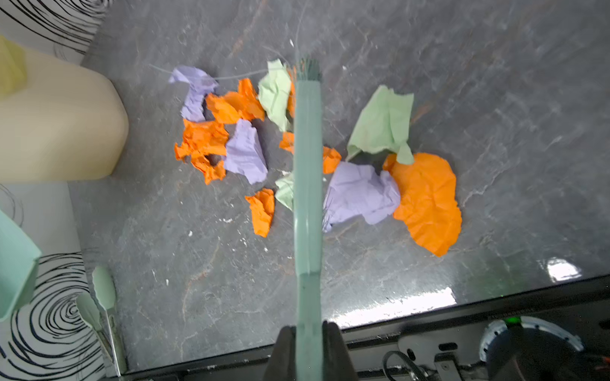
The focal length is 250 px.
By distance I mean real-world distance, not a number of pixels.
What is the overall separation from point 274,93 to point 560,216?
0.296 m

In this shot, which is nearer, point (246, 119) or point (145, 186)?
point (246, 119)

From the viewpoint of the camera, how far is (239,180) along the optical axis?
371 millimetres

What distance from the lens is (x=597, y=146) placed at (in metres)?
0.180

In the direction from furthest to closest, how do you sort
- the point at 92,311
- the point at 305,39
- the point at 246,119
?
the point at 92,311 > the point at 246,119 > the point at 305,39

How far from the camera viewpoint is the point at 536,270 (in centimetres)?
19.8

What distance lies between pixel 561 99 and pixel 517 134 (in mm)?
33

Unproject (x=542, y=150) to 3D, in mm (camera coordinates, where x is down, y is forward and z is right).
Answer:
(-29, 195, 185)

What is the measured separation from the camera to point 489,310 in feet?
0.684

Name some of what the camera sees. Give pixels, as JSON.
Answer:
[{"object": "brush", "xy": [306, 171]}]

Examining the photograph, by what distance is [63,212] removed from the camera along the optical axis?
0.739 metres

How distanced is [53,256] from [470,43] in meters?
0.995

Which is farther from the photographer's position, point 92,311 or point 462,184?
point 92,311

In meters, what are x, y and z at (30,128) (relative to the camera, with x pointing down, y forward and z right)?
(-0.091, 0.400, -0.429)

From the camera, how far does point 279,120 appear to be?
1.064 ft

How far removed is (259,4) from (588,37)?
336 millimetres

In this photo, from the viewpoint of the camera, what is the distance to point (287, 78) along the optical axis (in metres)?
0.309

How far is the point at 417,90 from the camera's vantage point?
24.2 cm
